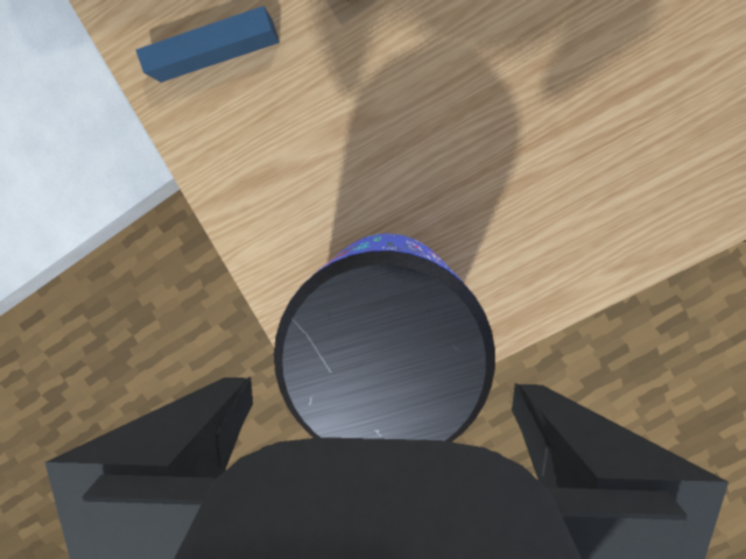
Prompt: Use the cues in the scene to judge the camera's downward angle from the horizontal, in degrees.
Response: 81 deg

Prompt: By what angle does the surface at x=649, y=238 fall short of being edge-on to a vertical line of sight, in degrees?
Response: 90 deg

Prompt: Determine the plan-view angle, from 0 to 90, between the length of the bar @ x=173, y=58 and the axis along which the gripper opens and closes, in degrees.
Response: 17 deg

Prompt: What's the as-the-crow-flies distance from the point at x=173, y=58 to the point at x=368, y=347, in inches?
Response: 7.2 in

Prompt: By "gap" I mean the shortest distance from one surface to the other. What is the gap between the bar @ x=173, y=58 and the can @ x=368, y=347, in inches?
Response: 4.4 in

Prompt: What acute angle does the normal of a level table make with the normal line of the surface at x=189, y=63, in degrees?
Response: 88 deg

